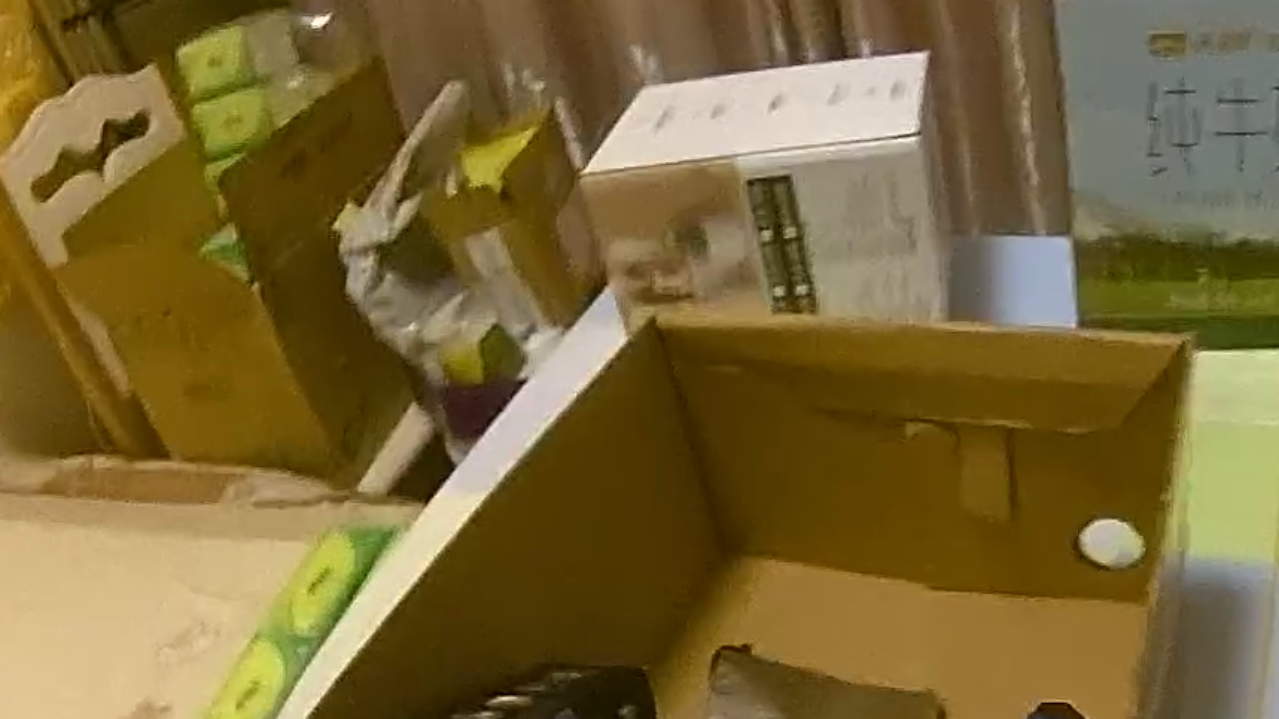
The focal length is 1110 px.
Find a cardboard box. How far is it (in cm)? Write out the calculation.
Pixel: (782, 191)
Edge pixels: (593, 223), (937, 185)
Size in pixels = sqrt((937 - 593)^2 + (223 - 185)^2) = 346 px
Physical size ≈ 18.2 cm
Distance = focal length * physical size / size in pixels = 1110 * 18.2 / 346 = 58.4 cm
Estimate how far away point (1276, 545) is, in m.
0.446
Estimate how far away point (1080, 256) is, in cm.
54.5
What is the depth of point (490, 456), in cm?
60.5
